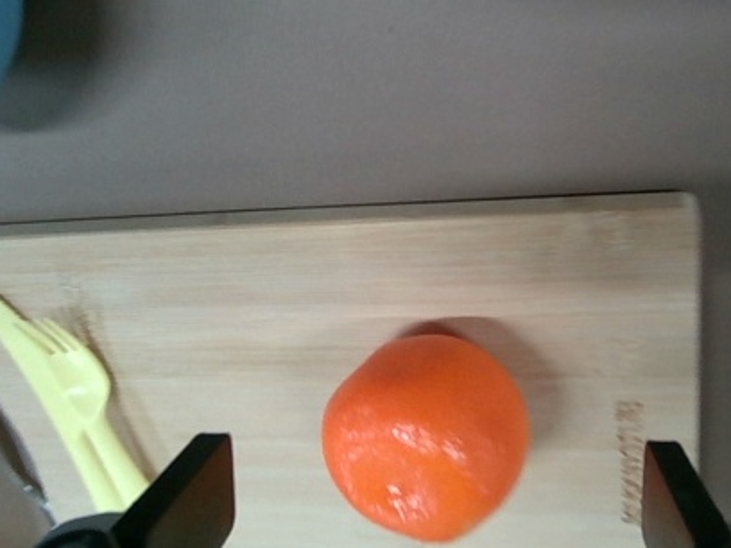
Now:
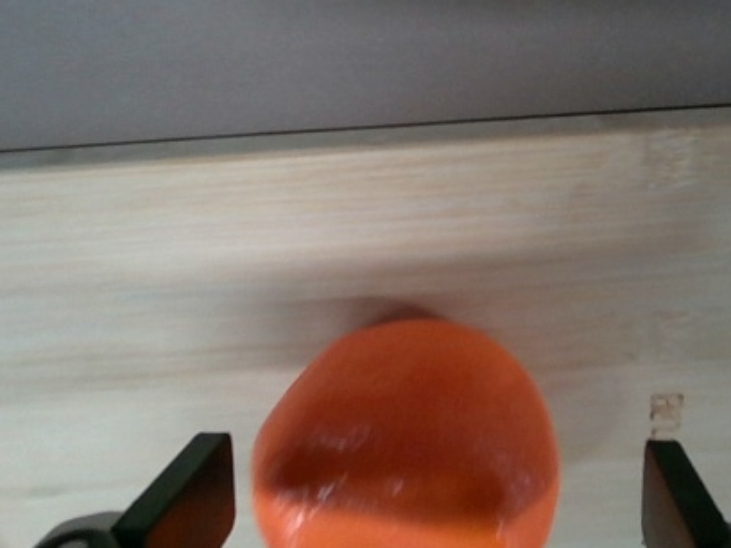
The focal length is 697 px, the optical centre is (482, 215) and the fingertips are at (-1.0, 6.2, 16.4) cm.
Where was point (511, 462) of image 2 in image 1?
[481, 432]
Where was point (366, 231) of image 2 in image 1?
[404, 273]
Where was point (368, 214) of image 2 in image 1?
[405, 261]
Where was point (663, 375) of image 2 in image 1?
[623, 386]
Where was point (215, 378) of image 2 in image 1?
[310, 367]
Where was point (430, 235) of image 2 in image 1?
[447, 277]
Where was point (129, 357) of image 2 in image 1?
[257, 349]
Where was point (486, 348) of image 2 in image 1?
[478, 357]
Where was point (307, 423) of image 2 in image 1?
[354, 397]
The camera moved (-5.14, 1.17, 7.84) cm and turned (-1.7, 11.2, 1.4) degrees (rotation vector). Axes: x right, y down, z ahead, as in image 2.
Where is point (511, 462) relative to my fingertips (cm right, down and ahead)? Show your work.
Match in image 1: (481, 432)
Lens distortion: small
Without the rotation = (481, 432) rotated by (1.7, -11.2, -1.4) degrees = (349, 415)
Disparity in x = 349 - 511 = -162 px
Pixels from centre = 349 - 482 = -133 px
Depth = (focal length × move right - pixels from centre × move ahead) / disparity = (697 × (-5.14) - (-133) × 7.84) / (-162) = (-3582.58 - (-1042.72)) / (-162) = -2539.86 / (-162) = 15.7 cm
Right of the camera = (x - centre x) × depth / focal length = (511 - 482) × 15.7 / 697 = 0.7 cm
Down from the camera = (y - centre y) × depth / focal length = (462 - 215) × 15.7 / 697 = 5.6 cm
Offset = (right, down, depth) - fingertips = (0.7, 5.6, 15.7) - (-1.0, 6.2, 16.4) = (1.7, -0.6, -0.7) cm
Would the fingertips close on that exact spot? yes
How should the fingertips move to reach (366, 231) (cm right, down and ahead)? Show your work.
Match in image 1: (404, 273)
Lens distortion: small
Without the rotation = (404, 273) rotated by (1.7, -11.2, -1.4) degrees = (263, 258)
Disparity in x = 263 - 366 = -103 px
Pixels from centre = 263 - 482 = -219 px
Depth = (focal length × move right - pixels from centre × move ahead) / disparity = (697 × (-5.14) - (-219) × 7.84) / (-103) = (-3582.58 - (-1716.96)) / (-103) = -1865.62 / (-103) = 18.1 cm
Right of the camera = (x - centre x) × depth / focal length = (366 - 482) × 18.1 / 697 = -3.0 cm
Down from the camera = (y - centre y) × depth / focal length = (231 - 215) × 18.1 / 697 = 0.4 cm
Offset = (right, down, depth) - fingertips = (-3.0, 0.4, 18.1) - (-1.0, 6.2, 16.4) = (-2.0, -5.8, 1.7) cm
Would the fingertips close on that exact spot? no
